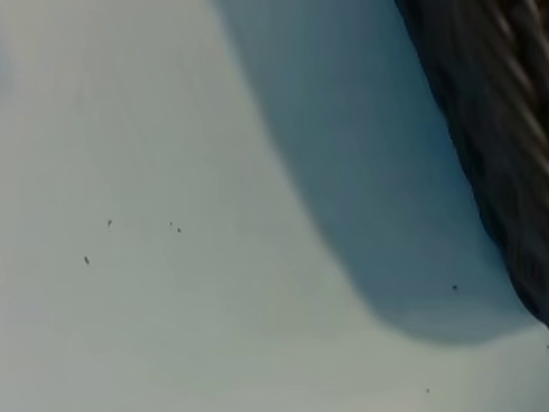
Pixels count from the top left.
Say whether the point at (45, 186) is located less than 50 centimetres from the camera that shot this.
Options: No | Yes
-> Yes
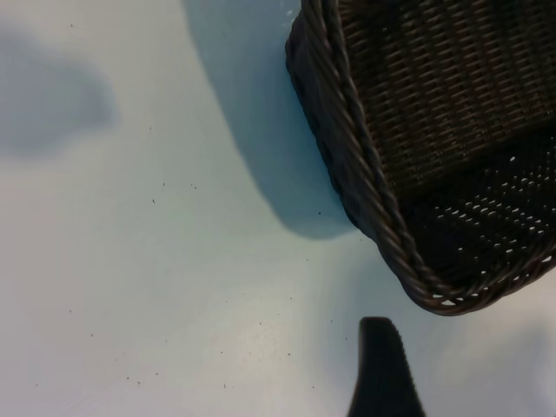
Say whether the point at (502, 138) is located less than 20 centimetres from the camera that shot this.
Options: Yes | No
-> No
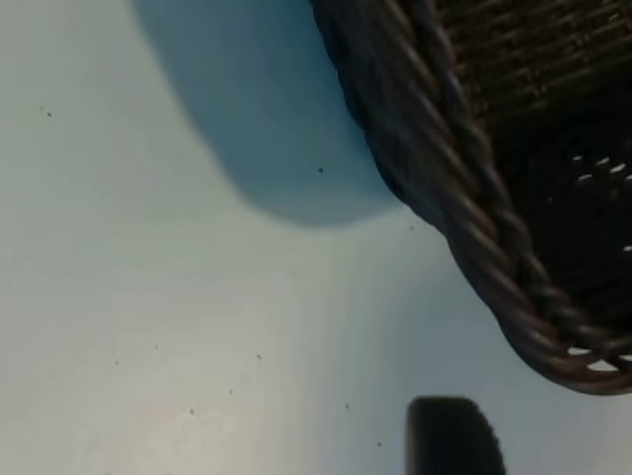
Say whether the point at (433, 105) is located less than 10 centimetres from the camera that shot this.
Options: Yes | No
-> No
